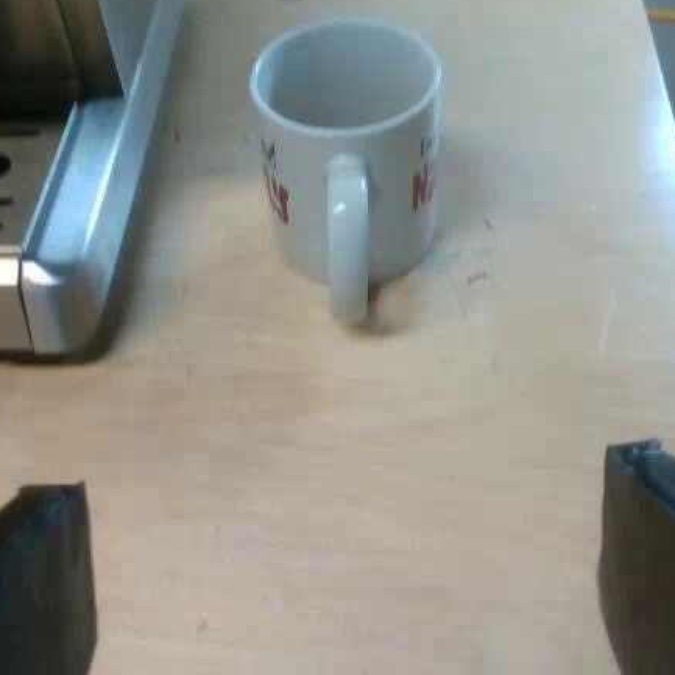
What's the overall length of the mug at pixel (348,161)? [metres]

Roughly 0.136 m.

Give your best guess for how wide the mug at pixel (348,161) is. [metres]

It's about 0.076 m across.

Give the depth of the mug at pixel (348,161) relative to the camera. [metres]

About 0.382 m from the camera.

